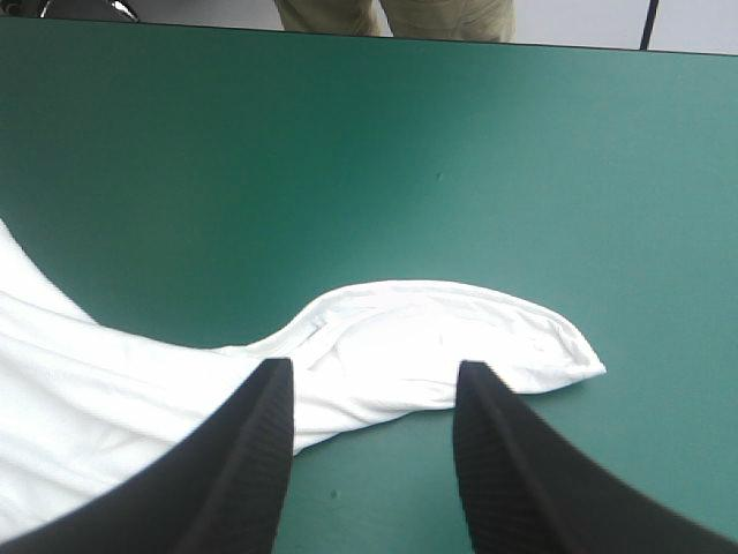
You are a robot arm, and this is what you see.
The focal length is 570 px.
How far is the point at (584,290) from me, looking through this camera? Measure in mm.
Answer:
Around 399 millimeters
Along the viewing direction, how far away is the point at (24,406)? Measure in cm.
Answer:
Around 41.7 centimeters
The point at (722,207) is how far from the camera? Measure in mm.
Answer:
Around 409 millimeters
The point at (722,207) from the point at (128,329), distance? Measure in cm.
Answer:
Around 44.6 centimeters
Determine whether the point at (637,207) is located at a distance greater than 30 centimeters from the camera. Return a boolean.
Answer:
True
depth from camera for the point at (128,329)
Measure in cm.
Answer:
Around 43.9 centimeters
